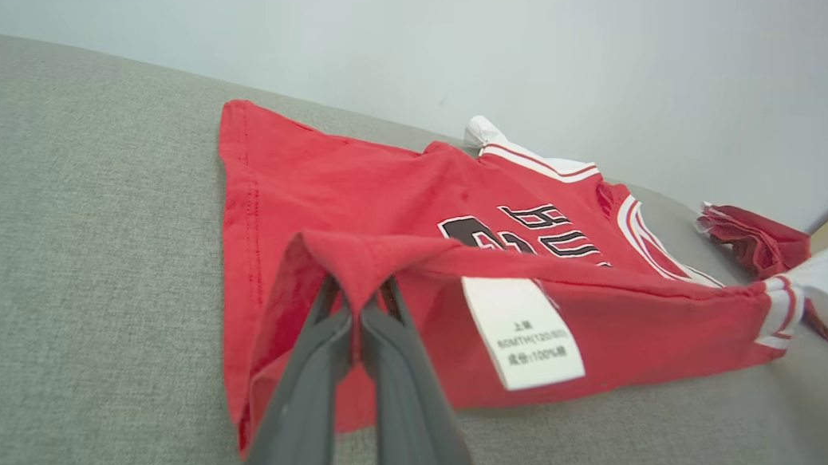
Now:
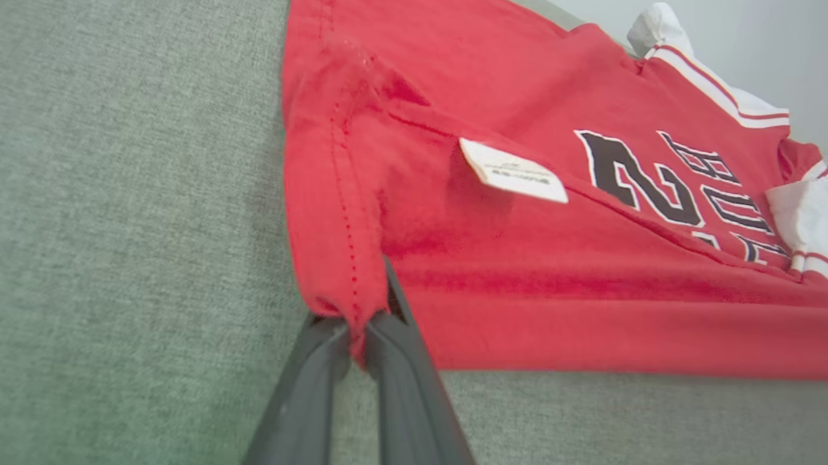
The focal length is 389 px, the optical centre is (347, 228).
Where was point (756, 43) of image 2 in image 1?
[611, 116]
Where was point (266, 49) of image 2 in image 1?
[144, 317]
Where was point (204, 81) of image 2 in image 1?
[85, 375]
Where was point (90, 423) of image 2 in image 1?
out of view
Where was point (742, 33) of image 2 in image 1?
[597, 112]
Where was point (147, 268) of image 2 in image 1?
out of view
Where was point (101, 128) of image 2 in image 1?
out of view
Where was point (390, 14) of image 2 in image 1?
[261, 237]
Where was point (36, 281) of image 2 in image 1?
out of view
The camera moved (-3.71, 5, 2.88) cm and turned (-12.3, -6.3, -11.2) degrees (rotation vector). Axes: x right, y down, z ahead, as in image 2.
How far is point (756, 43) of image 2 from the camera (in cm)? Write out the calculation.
Same point in image 1: (611, 116)
Lens distortion: too large to triangulate
Depth by eye ≈ 53.1 cm
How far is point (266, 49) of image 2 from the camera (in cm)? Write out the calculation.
Same point in image 1: (144, 317)
Lens distortion: small
Without the rotation = (144, 317) rotated by (12.3, 6.3, 11.2) degrees = (194, 196)
Disparity in y = 196 − 49 = 147 px
Pixels from centre = 196 − 228 = -32 px
Depth = (focal length × move down − pixels from centre × move ahead) / disparity = (389 × 5 − (-32) × 2.88) / 147 = (1945 − (-92.16)) / 147 = 2037.16 / 147 = 13.9 cm
